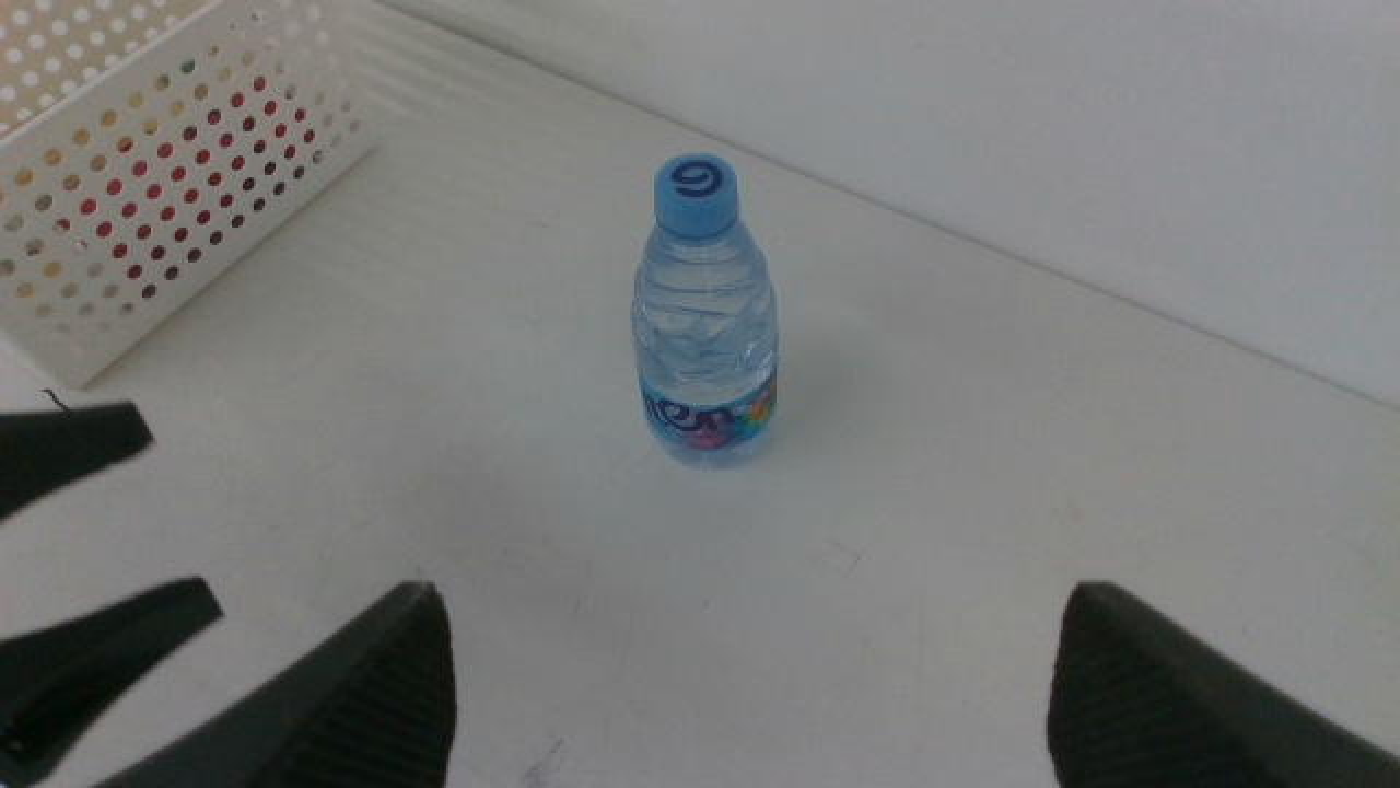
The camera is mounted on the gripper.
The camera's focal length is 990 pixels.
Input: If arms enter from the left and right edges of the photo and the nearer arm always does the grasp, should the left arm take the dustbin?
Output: Yes
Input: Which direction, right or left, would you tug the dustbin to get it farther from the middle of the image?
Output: Left
